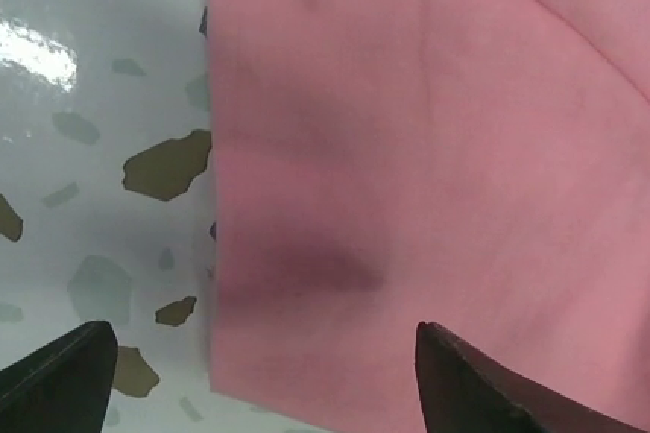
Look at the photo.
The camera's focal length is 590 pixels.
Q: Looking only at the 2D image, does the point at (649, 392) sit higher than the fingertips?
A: no
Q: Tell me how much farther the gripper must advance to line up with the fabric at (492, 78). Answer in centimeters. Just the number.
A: 4.8
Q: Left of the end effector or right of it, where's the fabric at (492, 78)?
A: right
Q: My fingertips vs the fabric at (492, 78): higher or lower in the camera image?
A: lower
